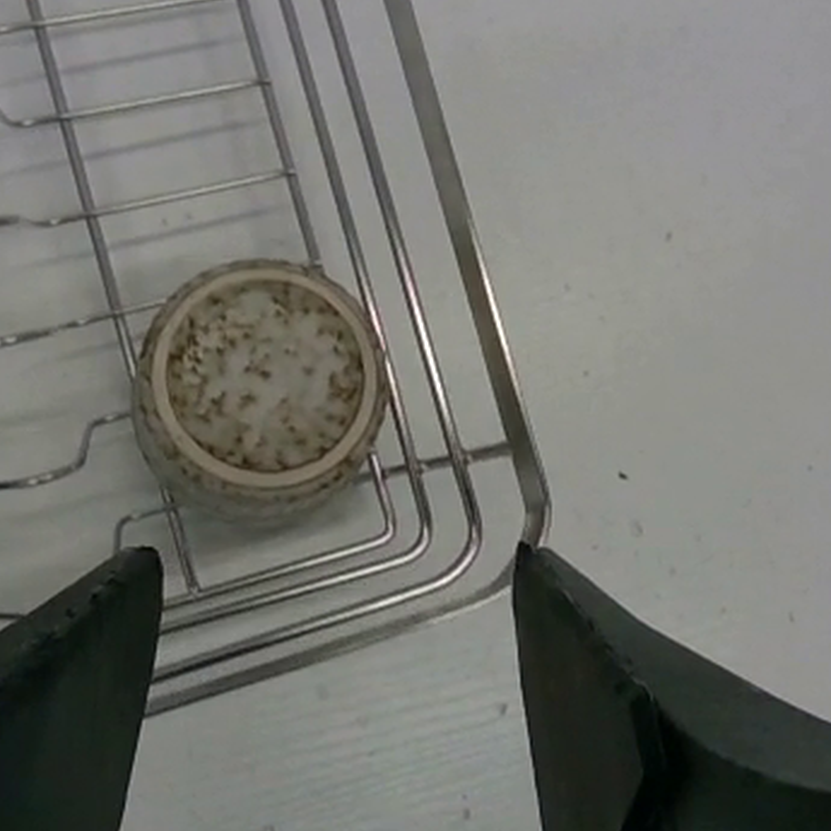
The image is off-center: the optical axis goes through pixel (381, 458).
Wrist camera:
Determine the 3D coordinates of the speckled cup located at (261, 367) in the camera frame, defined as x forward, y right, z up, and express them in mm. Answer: (244, -31, 24)
